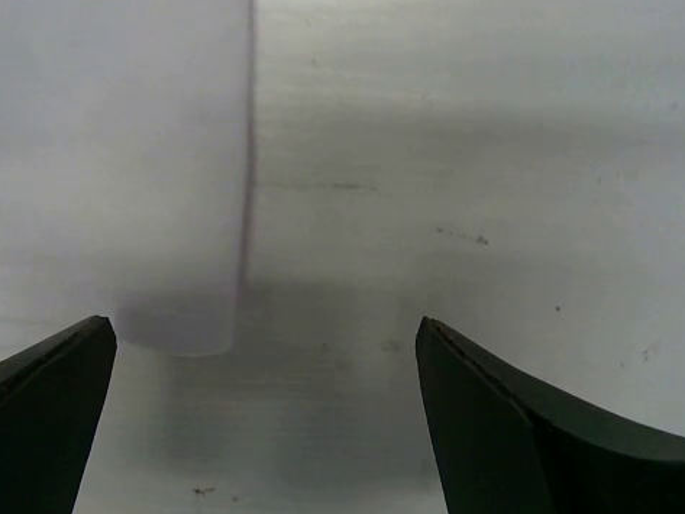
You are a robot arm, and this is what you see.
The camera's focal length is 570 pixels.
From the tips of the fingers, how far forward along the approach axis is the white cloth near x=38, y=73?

Something like 5.5 centimetres.

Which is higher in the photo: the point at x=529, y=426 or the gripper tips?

The gripper tips are higher in the photo.

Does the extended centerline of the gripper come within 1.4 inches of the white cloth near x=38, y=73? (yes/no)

No.

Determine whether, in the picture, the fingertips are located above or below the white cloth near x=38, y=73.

In the picture, the fingertips are below the white cloth near x=38, y=73.

